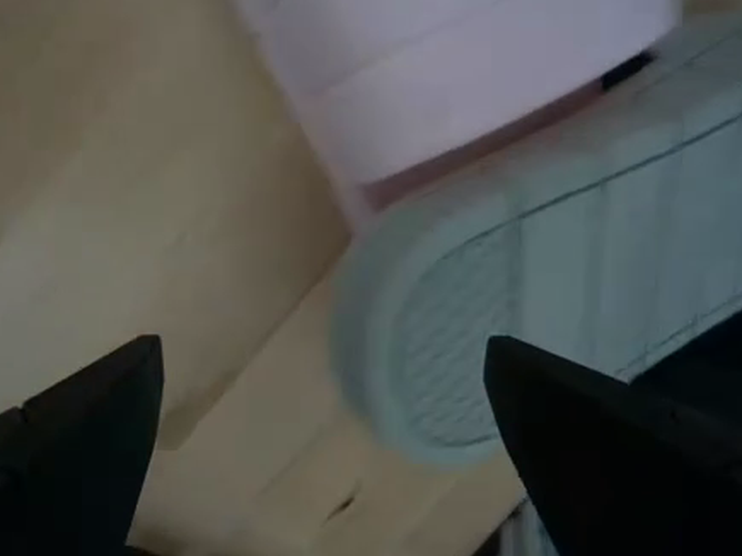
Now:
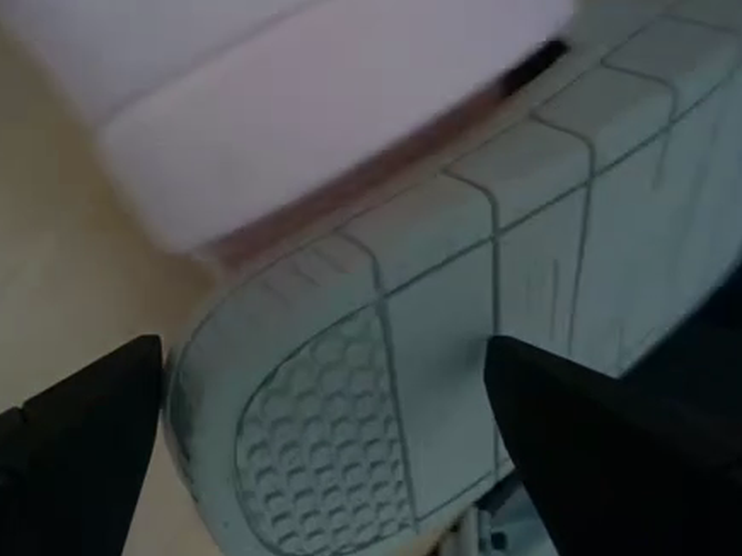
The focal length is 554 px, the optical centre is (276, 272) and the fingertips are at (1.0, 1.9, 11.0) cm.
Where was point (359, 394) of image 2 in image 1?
[493, 293]
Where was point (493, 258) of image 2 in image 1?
[600, 199]
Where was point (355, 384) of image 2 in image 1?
[491, 284]
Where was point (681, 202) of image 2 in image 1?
out of view
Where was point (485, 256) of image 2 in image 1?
[594, 197]
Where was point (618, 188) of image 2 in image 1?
[700, 159]
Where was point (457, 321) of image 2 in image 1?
[570, 246]
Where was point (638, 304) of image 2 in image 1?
[709, 277]
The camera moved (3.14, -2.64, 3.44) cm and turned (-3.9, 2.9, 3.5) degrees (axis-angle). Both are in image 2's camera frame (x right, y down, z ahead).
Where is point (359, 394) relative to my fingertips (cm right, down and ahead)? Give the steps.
In image 1: (493, 293)
Lens distortion: small
Corrected for the turn = (493, 293) rotated by (3.9, -2.9, -3.5) degrees = (461, 243)
Parallax in y = 243 - 394 = -151 px
Pixels from centre = 243 - 272 = -29 px
Depth = (focal length · move down - pixels from centre · move ahead) / parallax = (554 · (-2.64) - (-29) · 3.44) / (-151) = (-1462.56 - (-99.76)) / (-151) = -1362.8 / (-151) = 9.0 cm
Right of the camera = (x - centre x) · depth / focal length = (359 - 276) · 9.0 / 554 = 1.3 cm
Down from the camera = (y - centre y) · depth / focal length = (394 - 272) · 9.0 / 554 = 2.0 cm
From the fingertips = (right, down, depth) - fingertips = (1.3, 2.0, 9.0) - (1.0, 1.9, 11.0) = (0.3, 0.1, -2.0) cm
Would the fingertips close on that exact spot? yes
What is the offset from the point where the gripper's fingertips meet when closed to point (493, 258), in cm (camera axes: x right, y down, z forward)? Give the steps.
In image 1: (600, 199)
Lens distortion: small
Corrected for the turn = (600, 199) rotated by (3.9, -2.9, -3.5) degrees = (561, 144)
Parallax in y = 144 - 258 = -114 px
Pixels from centre = 144 - 272 = -128 px
Depth = (focal length · move down - pixels from centre · move ahead) / parallax = (554 · (-2.64) - (-128) · 3.44) / (-114) = (-1462.56 - (-440.32)) / (-114) = -1022.24 / (-114) = 9.0 cm
Right of the camera = (x - centre x) · depth / focal length = (493 - 276) · 9.0 / 554 = 3.5 cm
Down from the camera = (y - centre y) · depth / focal length = (258 - 272) · 9.0 / 554 = -0.2 cm
From the fingertips = (right, down, depth) - fingertips = (3.5, -0.2, 9.0) - (1.0, 1.9, 11.0) = (2.5, -2.1, -2.0) cm
Would the fingertips close on that exact spot? no
